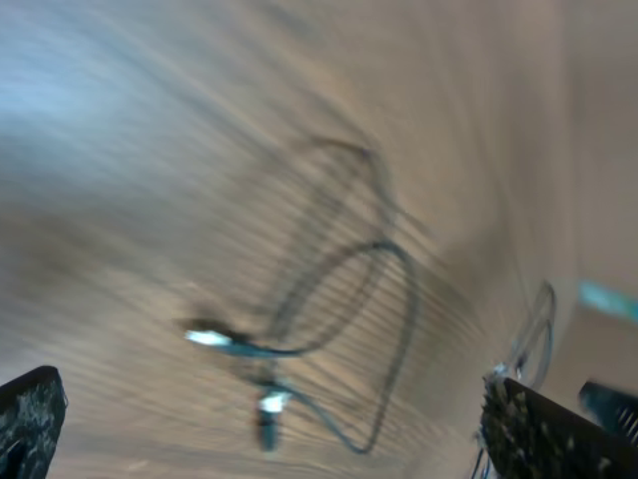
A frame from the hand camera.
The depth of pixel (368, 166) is 0.252m.
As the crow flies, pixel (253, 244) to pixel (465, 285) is 0.285m.
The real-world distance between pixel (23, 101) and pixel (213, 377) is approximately 0.146m.
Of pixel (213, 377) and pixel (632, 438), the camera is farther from pixel (632, 438).
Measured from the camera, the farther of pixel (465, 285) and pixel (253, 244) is pixel (465, 285).
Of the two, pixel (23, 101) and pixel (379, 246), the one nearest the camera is pixel (23, 101).
